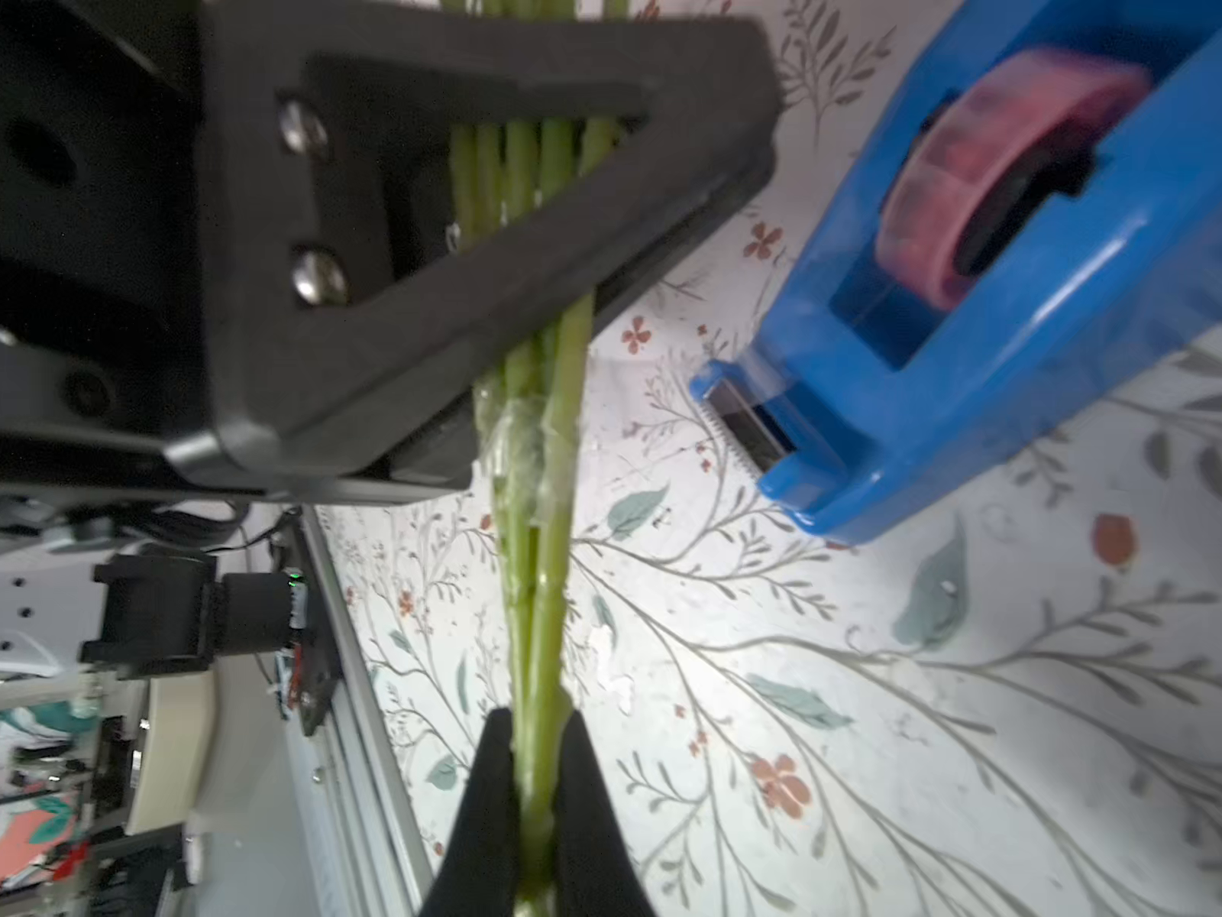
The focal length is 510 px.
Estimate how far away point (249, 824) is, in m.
0.528
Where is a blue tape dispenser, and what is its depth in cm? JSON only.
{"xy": [1049, 224], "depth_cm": 8.2}
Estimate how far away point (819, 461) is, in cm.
11.5
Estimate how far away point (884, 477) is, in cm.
11.1
